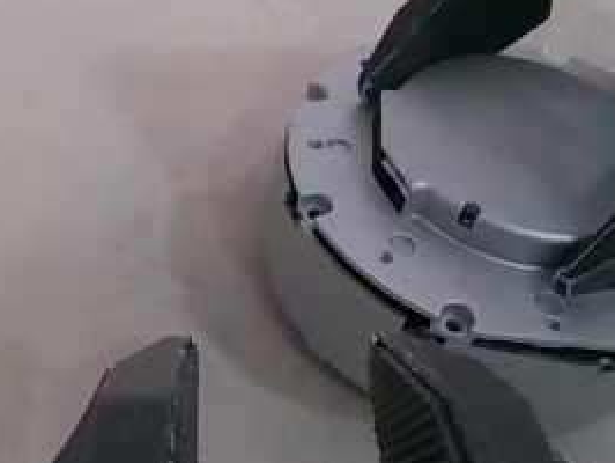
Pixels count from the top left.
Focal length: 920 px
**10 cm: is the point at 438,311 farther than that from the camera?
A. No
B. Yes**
B

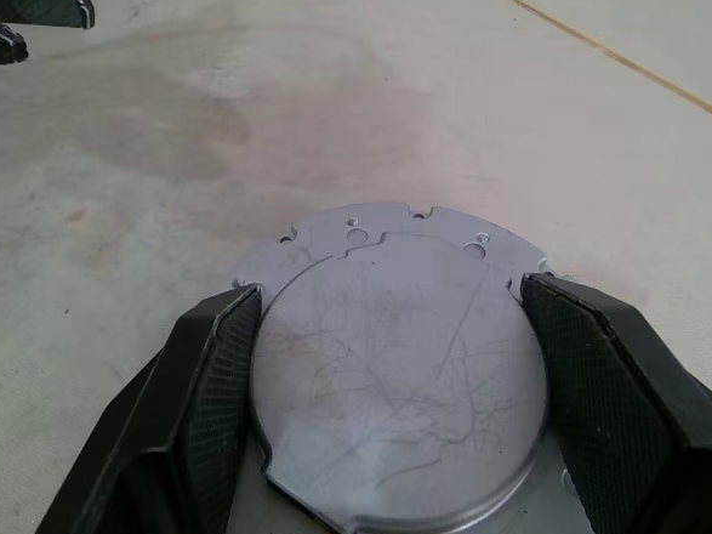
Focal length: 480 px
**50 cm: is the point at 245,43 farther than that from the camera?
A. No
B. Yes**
A

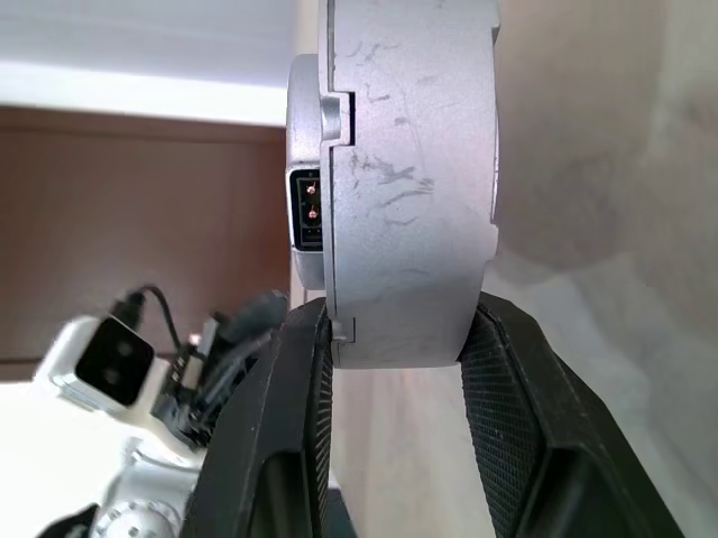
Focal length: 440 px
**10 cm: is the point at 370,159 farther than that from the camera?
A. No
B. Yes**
A

